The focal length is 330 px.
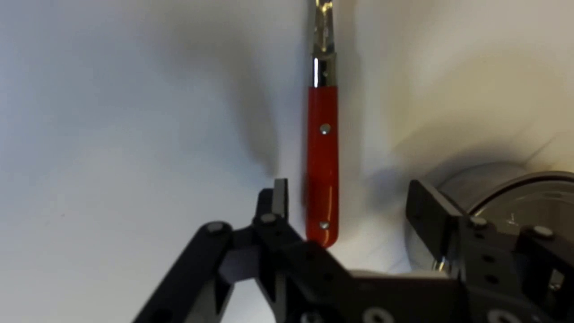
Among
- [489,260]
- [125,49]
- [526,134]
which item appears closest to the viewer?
[489,260]

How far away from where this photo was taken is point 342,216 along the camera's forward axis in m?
0.19

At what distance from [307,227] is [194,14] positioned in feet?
0.40

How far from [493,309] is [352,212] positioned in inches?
4.67

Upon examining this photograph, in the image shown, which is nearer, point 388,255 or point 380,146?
point 380,146

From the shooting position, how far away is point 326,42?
15.9cm

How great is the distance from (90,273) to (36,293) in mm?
30

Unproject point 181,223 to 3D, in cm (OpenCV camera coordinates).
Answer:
(-5.8, 3.3, 17.9)

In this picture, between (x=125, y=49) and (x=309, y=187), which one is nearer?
(x=125, y=49)

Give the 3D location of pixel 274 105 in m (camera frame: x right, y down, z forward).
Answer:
(-0.007, -0.029, 0.169)

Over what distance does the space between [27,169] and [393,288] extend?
17.3cm

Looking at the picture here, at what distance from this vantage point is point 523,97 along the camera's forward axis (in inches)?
7.44

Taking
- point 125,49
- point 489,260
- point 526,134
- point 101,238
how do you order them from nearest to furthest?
point 489,260, point 125,49, point 101,238, point 526,134

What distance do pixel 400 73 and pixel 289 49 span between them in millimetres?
61

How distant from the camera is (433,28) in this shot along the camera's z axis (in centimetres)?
17.1

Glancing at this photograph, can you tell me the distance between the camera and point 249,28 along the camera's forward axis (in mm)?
158

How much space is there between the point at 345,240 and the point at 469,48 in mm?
126

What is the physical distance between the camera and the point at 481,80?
18.2 cm

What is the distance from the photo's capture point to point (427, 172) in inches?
7.59

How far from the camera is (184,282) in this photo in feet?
0.29

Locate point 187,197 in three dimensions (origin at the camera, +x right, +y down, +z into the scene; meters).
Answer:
(-0.053, 0.019, 0.176)

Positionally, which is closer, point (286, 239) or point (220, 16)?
point (286, 239)

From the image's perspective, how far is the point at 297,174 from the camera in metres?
0.18
